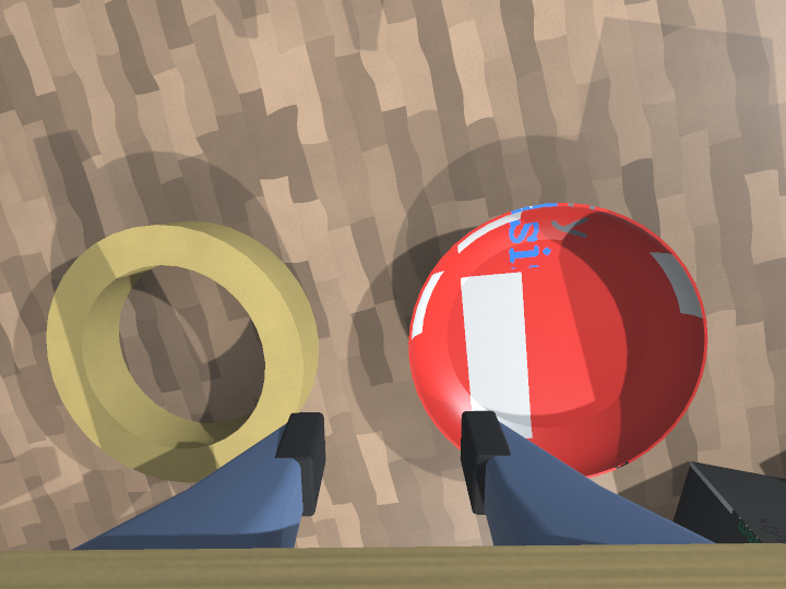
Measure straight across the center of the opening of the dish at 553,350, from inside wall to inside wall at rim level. Roughly 4.1 in.
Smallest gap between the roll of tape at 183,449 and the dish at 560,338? Roughly 1.6 in.
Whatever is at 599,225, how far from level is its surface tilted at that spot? Roughly 47 degrees.
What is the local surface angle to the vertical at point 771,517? Roughly 0 degrees.
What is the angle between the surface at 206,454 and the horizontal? Roughly 0 degrees.
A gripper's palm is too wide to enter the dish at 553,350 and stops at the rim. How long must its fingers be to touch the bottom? Roughly 0.7 in.
